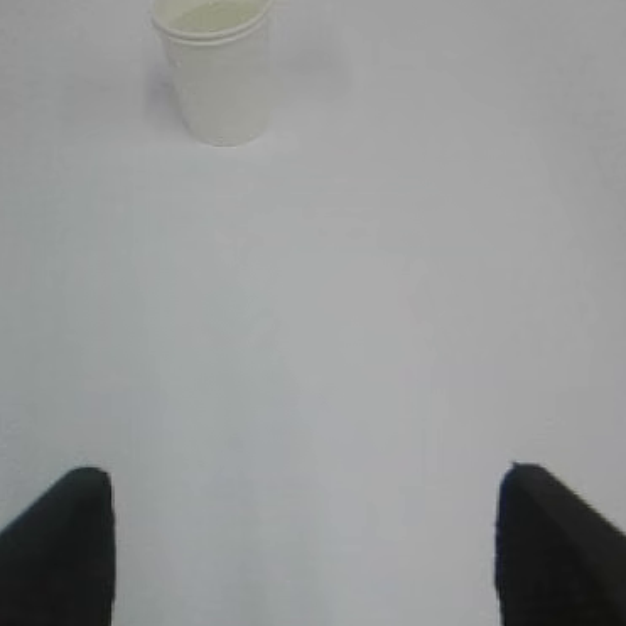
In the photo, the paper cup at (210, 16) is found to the left of the gripper.
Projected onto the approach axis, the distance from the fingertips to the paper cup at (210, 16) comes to 43.0 centimeters.
